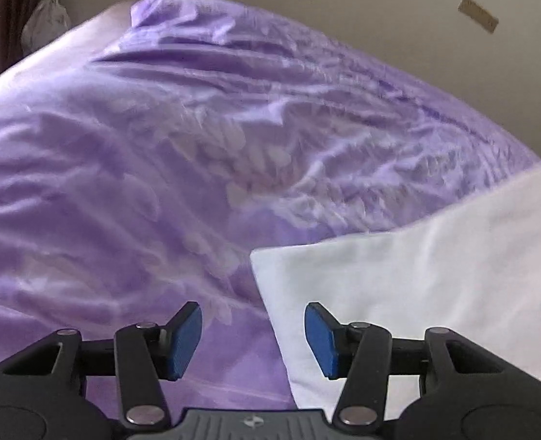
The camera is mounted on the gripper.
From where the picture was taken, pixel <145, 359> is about 80 mm away.
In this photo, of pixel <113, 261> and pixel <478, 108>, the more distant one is pixel <478, 108>.
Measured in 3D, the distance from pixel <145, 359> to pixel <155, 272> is 191 mm.
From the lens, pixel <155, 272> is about 262 mm away.
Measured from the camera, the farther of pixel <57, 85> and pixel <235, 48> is pixel <235, 48>.
